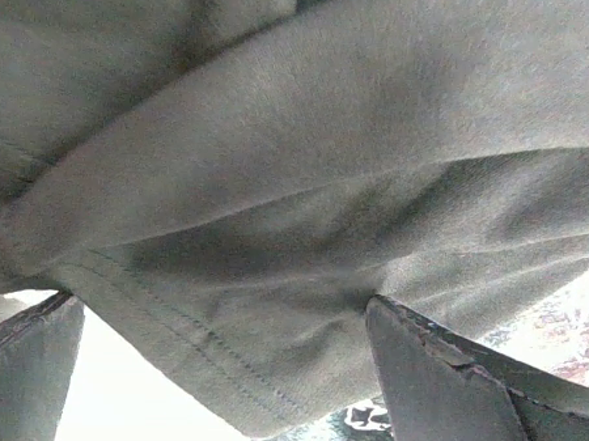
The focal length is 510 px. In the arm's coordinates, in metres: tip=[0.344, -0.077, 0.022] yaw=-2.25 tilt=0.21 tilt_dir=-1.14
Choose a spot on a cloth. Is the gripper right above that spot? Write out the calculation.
Cloth: pixel (231, 131)
Where the gripper would land: (224, 307)
Offset right in the image ≈ 0.000 m
Offset up in the image ≈ 0.064 m
Image right, in the arm's axes = (cos(yaw), sin(yaw)) = (cos(-2.25), sin(-2.25)) = (-0.628, -0.778)
Image up, in the arm's axes = (-sin(yaw), cos(yaw)) = (0.778, -0.628)
Move = offset right × image right + offset up × image up = 0.000 × (-0.628, -0.778) + 0.064 × (0.778, -0.628) = (0.050, -0.040) m
Goal = tip + move = (0.344, -0.077) + (0.050, -0.040) = (0.394, -0.117) m
Length of the move = √(0.050² + (-0.040)²) = 0.064 m
Lined up (within 0.02 m)? 0.064 ≥ 0.02, so no
